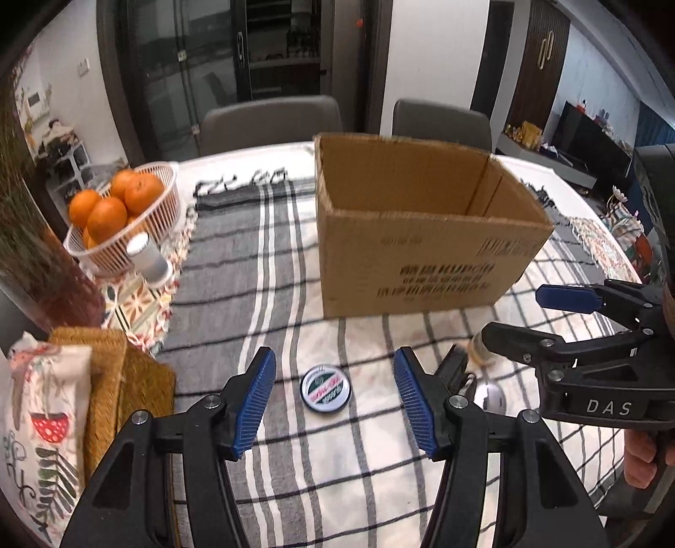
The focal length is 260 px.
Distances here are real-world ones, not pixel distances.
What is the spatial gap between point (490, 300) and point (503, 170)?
0.168 metres

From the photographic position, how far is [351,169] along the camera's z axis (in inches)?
11.22

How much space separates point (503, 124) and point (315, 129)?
2693 millimetres

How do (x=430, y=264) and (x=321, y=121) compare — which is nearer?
(x=430, y=264)

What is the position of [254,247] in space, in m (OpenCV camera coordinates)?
(-0.113, -0.055, 0.353)

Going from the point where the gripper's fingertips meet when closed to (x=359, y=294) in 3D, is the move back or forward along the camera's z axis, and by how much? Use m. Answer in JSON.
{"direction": "forward", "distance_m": 0.119}

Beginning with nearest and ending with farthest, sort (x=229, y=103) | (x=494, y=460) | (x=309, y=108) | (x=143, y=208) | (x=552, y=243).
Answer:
1. (x=494, y=460)
2. (x=143, y=208)
3. (x=552, y=243)
4. (x=309, y=108)
5. (x=229, y=103)

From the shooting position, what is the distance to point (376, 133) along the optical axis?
132.3cm

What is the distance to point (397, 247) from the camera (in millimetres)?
196

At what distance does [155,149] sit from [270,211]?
59.84 inches

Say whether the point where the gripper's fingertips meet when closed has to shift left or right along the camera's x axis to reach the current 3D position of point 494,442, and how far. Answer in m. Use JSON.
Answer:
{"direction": "right", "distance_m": 0.049}

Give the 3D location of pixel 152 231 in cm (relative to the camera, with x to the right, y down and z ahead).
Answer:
(-28.4, -8.7, 32.6)

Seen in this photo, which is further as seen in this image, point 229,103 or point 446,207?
point 229,103

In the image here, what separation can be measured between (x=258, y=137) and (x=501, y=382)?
2.297 feet

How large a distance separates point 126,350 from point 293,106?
0.629 m

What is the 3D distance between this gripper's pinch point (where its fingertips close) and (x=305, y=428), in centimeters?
13.8

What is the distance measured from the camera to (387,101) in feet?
3.803

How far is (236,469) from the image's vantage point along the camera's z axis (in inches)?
7.48

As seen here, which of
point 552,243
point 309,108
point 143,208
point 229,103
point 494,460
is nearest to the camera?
point 494,460

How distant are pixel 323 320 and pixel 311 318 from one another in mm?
14

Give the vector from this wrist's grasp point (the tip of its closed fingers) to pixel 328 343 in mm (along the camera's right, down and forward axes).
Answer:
(-6, 26, 144)

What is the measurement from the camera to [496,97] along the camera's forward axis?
1878 millimetres

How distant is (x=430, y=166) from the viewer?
0.284 metres

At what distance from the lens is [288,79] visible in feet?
7.587

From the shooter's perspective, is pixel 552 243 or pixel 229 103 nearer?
pixel 552 243

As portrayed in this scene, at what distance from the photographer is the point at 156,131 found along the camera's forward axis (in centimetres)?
110.4

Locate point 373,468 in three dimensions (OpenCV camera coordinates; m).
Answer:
(0.036, 0.170, 0.198)
